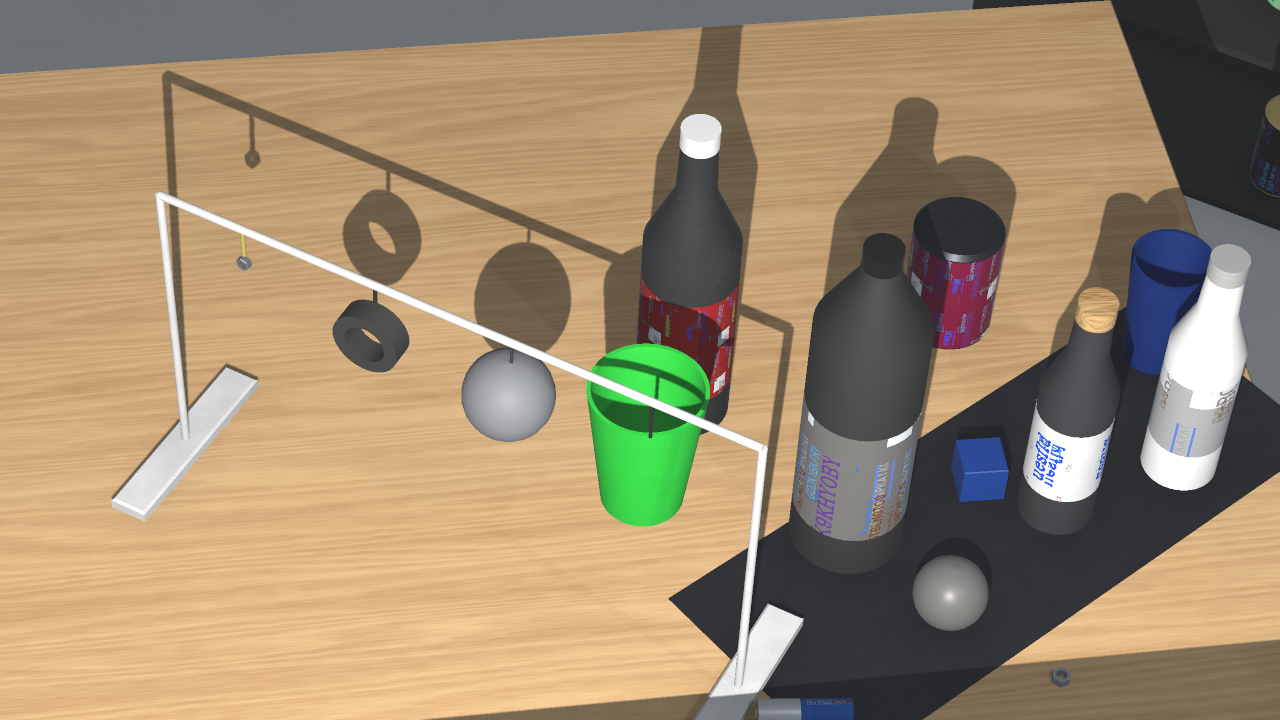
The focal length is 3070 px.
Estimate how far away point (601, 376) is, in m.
2.096
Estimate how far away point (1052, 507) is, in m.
2.359
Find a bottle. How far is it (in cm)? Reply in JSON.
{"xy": [861, 414], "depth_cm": 221.2}
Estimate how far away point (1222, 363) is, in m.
2.312
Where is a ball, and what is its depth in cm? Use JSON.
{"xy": [508, 395], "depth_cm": 212.4}
